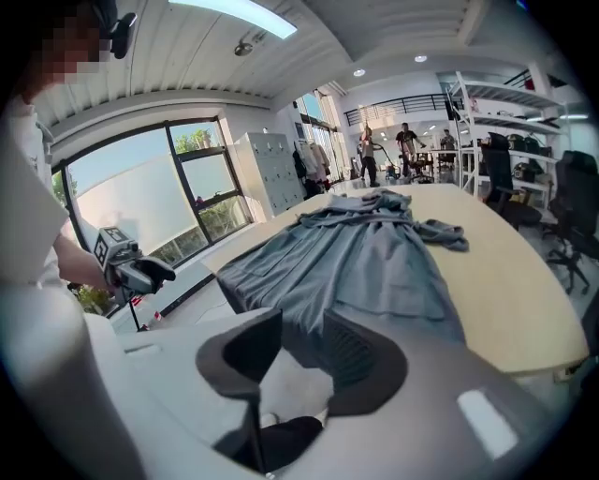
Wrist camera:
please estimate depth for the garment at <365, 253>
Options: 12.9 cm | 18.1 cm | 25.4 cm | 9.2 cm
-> 25.4 cm
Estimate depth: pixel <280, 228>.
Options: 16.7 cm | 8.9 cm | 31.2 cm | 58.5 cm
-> 58.5 cm
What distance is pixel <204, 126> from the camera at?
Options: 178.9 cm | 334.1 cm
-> 178.9 cm
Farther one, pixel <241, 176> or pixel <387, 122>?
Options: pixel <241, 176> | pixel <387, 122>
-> pixel <387, 122>
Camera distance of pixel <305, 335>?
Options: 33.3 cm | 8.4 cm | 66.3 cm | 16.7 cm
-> 16.7 cm
